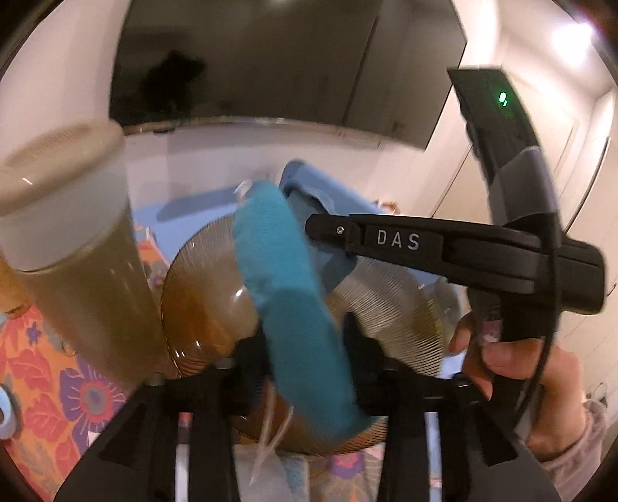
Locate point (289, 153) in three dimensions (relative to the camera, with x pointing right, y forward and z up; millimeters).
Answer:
(-38, 479, 225)

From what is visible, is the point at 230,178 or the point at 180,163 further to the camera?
the point at 230,178

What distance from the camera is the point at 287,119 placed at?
28.0cm

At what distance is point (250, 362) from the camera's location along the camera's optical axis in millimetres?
84

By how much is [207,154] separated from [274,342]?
36.2 cm

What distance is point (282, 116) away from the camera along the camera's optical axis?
0.27 m

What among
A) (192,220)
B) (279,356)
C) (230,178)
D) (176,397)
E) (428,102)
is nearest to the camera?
(176,397)

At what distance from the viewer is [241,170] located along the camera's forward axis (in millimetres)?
425

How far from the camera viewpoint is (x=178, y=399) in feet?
0.20

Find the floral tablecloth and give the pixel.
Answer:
(58, 406)

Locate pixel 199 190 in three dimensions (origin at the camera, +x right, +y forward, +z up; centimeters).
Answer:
(-19.3, 38.3, 12.1)

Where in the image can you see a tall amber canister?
(77, 270)

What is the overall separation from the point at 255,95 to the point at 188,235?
0.22m

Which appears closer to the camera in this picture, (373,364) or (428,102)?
(373,364)

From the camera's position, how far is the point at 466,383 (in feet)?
0.20

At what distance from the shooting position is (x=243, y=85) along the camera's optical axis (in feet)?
0.67

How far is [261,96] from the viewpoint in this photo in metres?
0.23

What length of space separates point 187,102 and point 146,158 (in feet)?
0.49

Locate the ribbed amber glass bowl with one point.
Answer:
(205, 309)

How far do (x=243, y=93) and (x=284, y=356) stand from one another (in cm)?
26.3

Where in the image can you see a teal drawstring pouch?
(294, 309)
